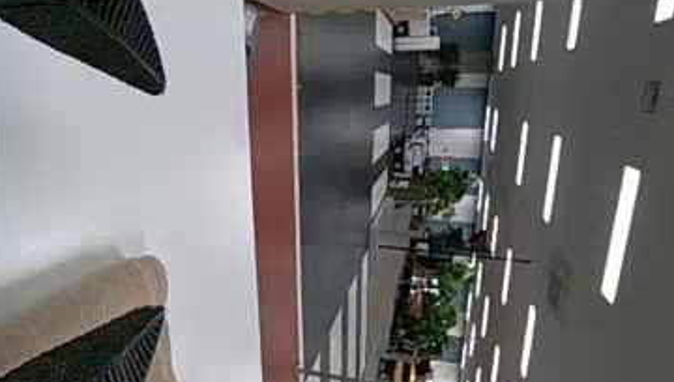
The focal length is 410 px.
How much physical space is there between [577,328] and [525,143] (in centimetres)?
448.9

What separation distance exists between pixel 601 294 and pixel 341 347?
300.0 centimetres

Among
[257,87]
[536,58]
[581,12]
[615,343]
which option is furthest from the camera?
[536,58]

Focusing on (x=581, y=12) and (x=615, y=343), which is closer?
(x=615, y=343)

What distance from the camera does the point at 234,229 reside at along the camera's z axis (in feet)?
1.722

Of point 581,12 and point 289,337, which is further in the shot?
point 581,12

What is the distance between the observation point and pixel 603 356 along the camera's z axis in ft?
12.728

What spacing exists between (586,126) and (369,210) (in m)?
3.310

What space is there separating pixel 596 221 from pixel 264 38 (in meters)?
3.891

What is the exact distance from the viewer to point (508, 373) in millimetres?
8085

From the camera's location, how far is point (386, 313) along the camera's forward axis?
30.972ft

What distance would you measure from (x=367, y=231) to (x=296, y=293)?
3.288 metres

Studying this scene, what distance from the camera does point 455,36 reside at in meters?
14.730

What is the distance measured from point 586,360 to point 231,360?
16.126ft

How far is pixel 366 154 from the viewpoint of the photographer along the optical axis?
20.259 ft

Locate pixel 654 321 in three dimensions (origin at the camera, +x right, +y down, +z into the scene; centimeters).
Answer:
(239.0, 98.3, 306.5)

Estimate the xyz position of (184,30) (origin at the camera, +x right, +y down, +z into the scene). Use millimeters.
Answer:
(-149, -156, 394)

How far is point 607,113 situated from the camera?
4259 mm

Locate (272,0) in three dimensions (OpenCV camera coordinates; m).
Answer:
(-0.375, -1.097, 2.342)

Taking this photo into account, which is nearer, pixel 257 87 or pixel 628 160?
pixel 257 87

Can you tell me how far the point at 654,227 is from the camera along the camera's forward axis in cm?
316.1

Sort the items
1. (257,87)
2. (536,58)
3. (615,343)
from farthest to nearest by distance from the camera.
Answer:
(536,58) → (615,343) → (257,87)

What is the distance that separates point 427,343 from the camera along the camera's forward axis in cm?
1035.4
